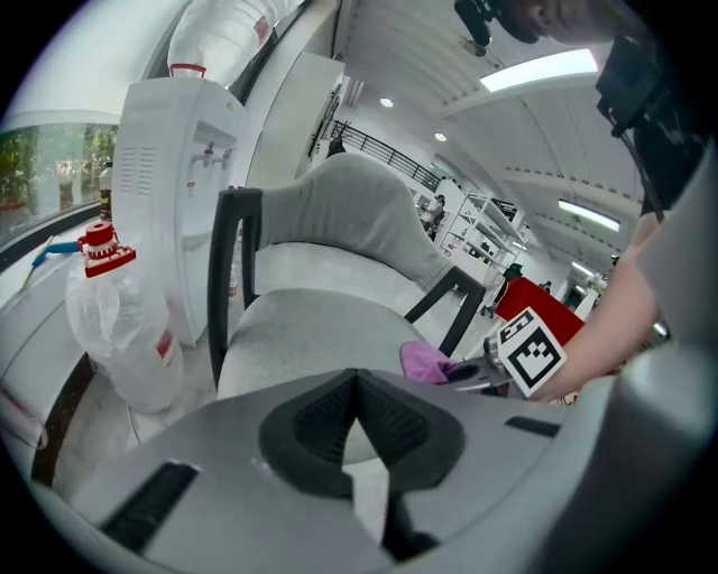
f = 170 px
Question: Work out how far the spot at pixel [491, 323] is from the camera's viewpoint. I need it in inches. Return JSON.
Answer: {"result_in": 110.0}

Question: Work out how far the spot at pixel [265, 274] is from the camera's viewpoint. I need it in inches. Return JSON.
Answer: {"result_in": 44.5}

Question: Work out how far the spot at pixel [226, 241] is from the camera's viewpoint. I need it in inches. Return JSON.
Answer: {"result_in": 6.1}

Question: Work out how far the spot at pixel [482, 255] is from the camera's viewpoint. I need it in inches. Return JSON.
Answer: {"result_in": 126.3}

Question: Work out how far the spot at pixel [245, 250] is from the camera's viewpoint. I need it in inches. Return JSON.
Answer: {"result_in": 10.1}

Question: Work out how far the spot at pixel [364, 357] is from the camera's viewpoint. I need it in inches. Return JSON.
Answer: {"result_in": 11.4}

